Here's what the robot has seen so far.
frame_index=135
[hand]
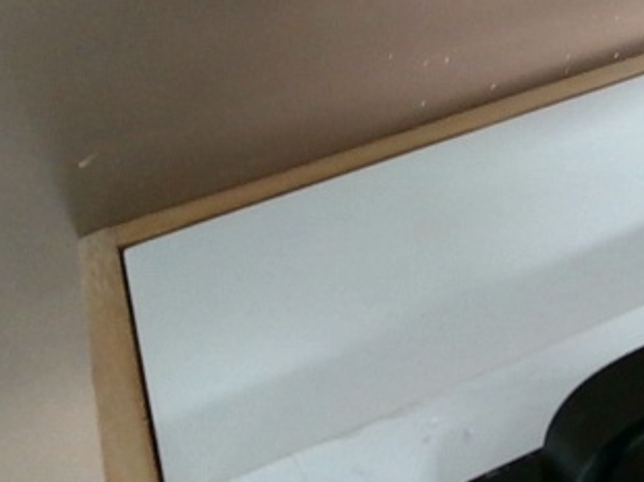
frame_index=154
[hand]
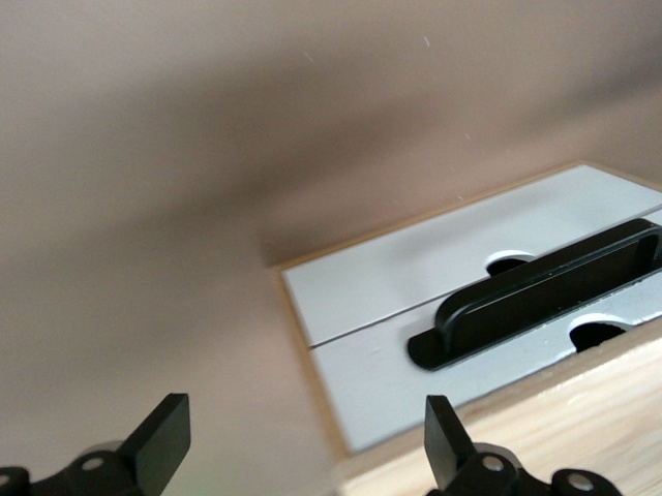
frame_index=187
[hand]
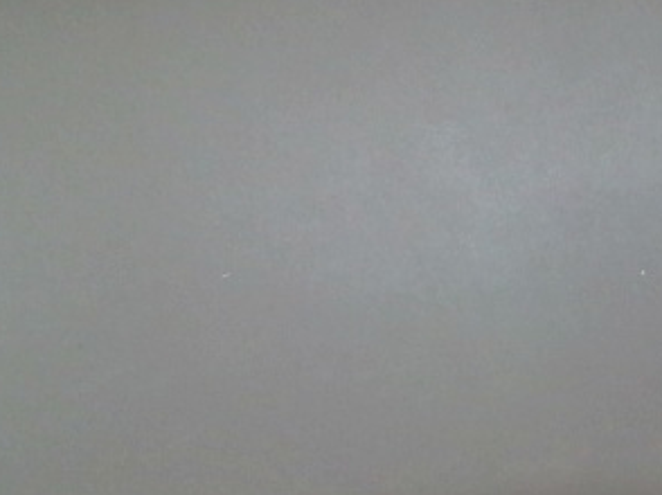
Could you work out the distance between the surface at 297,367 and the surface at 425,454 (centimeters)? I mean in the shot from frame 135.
5 cm

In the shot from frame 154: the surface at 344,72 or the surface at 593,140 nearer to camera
the surface at 344,72

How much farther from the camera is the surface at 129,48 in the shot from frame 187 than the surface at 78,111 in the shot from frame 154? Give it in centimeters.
35 cm

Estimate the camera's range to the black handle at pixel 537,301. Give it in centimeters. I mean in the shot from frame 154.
26 cm

